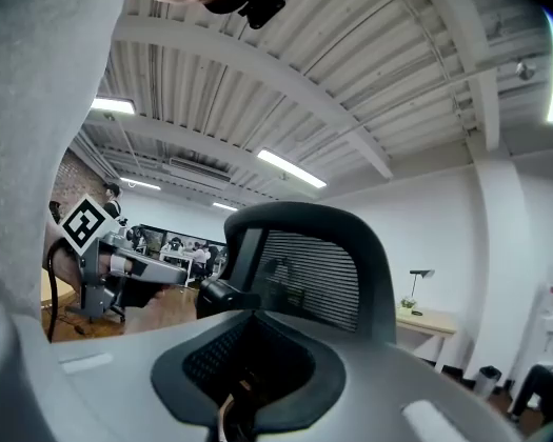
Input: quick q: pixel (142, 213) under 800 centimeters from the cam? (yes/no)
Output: Yes.
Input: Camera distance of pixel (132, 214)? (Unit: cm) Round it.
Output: 351 centimeters.
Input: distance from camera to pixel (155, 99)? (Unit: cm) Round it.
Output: 150 centimeters.
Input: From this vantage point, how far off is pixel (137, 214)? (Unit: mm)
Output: 3591 millimeters.
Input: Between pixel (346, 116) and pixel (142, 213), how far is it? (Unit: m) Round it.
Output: 5.16 meters.
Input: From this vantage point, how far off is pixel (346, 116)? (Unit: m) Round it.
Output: 1.64 meters.
